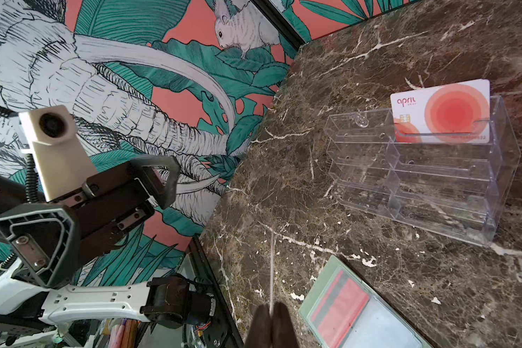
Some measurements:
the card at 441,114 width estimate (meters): 0.053
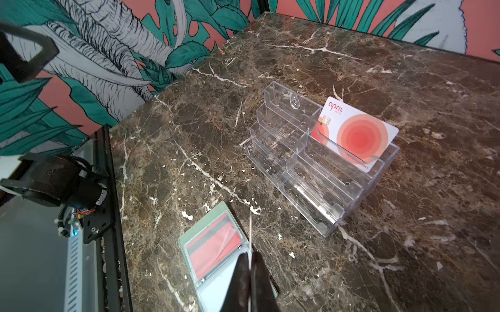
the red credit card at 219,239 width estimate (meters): 0.057
